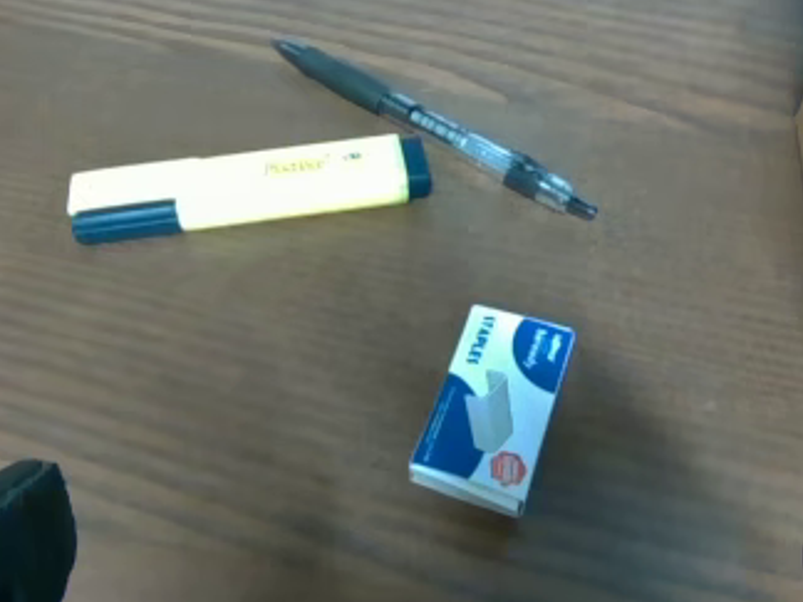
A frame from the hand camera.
### What is the longest dimension of the highlighter?
A. 19 centimetres
B. 5 centimetres
C. 7 centimetres
D. 12 centimetres
D. 12 centimetres

### Not the length, the width: how wide is the highlighter (centimeters)? Roughly is fine.
2 centimetres

### how far away is the dark blue cap located at (x=135, y=221) from the camera in this shot
A. 43 centimetres
B. 26 centimetres
C. 72 centimetres
D. 15 centimetres
B. 26 centimetres

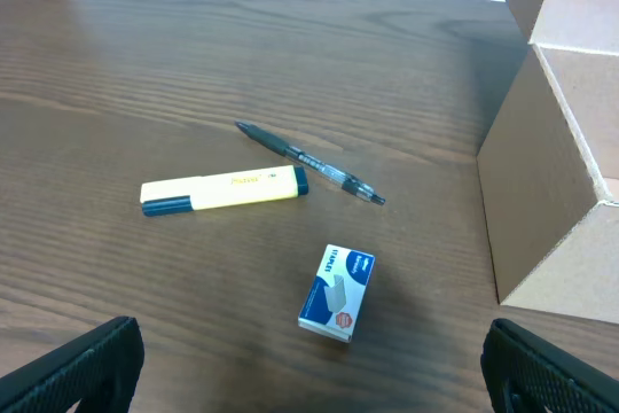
### how far away is the pen from the camera in this shot
A. 52 centimetres
B. 28 centimetres
B. 28 centimetres

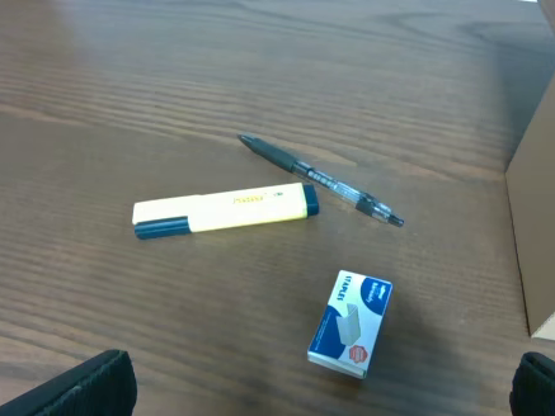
### how far away is the pen from the camera in this shot
A. 28 centimetres
B. 16 centimetres
A. 28 centimetres

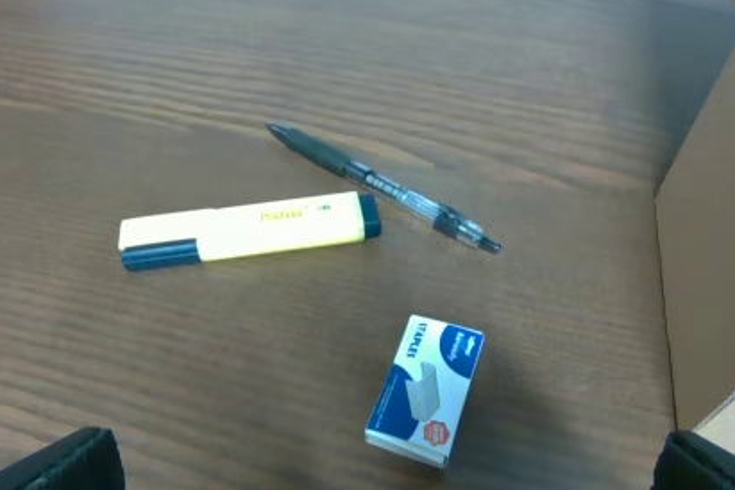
### how far away is the pen from the camera in this shot
A. 28 centimetres
B. 14 centimetres
A. 28 centimetres

